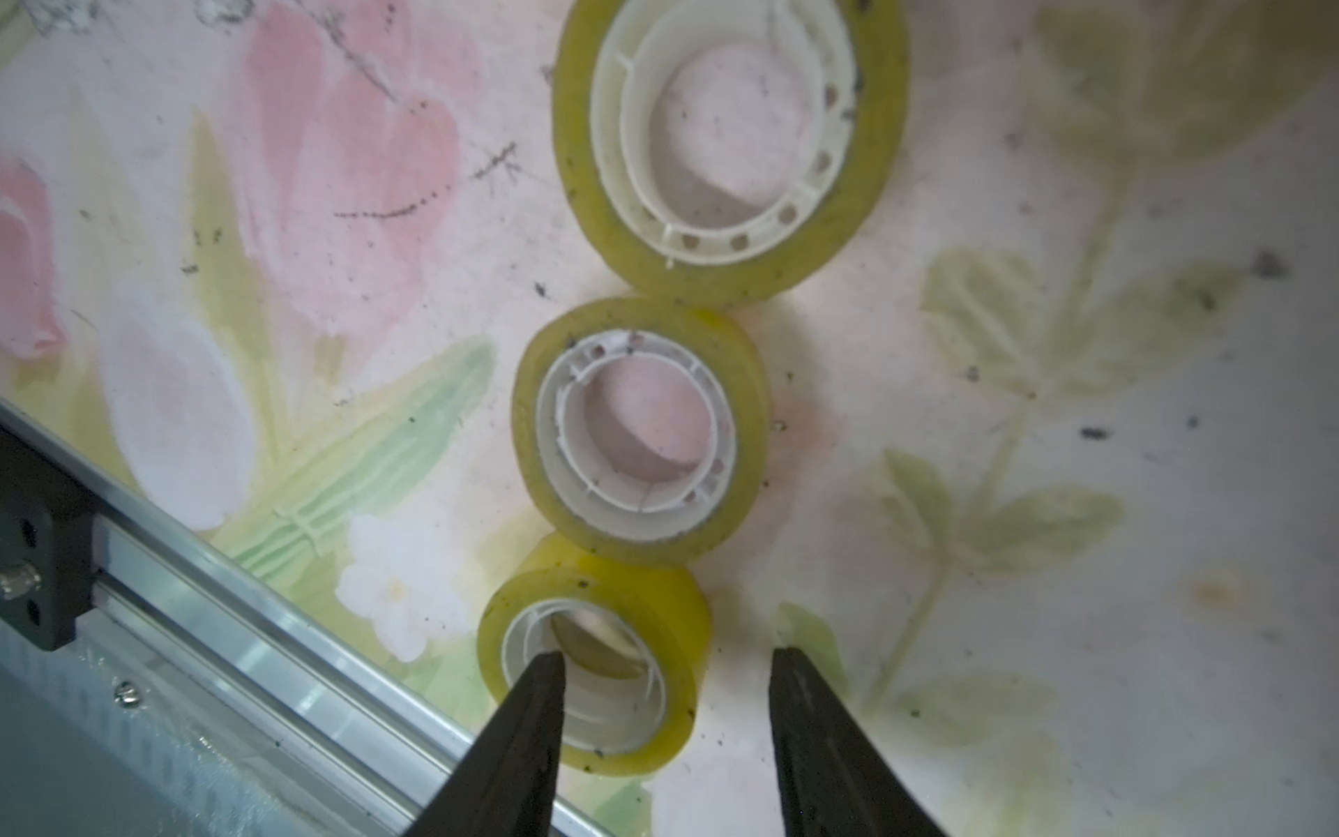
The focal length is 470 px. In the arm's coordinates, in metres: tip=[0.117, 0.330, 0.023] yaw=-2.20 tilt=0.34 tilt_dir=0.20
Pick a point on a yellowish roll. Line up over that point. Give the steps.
Yellowish roll: at (630, 692)
Spot straight below the gripper: (665, 680)
Error right in the image ≈ -0.010 m
Error up in the image ≈ -0.011 m
Image right, in the arm's axes = (cos(yaw), sin(yaw)) = (cos(-2.20), sin(-2.20)) = (-0.589, -0.808)
Image up, in the arm's axes = (-sin(yaw), cos(yaw)) = (0.808, -0.589)
Move = error right * image right + error up * image up = -0.010 * (-0.589, -0.808) + (-0.011) * (0.808, -0.589) = (-0.003, 0.015) m
New position = tip + move = (0.117, 0.330) + (-0.003, 0.015) = (0.114, 0.345) m
Distance to move = sqrt((-0.003)^2 + 0.015^2) = 0.015 m
Already lined up (within 0.02 m)? 0.015 < 0.02, so yes
